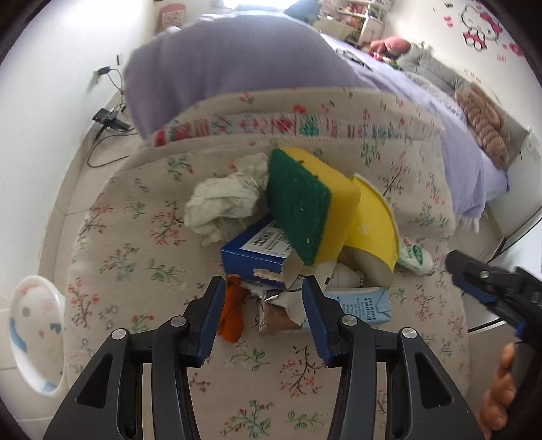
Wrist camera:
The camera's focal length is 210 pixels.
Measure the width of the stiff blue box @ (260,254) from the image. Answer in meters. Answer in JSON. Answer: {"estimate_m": 0.045}
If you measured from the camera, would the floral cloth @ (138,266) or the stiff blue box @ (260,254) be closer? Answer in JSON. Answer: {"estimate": "stiff blue box"}
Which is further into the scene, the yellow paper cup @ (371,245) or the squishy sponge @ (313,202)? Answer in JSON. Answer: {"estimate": "yellow paper cup"}
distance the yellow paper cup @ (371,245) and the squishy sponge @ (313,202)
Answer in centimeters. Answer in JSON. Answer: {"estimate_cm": 8.0}
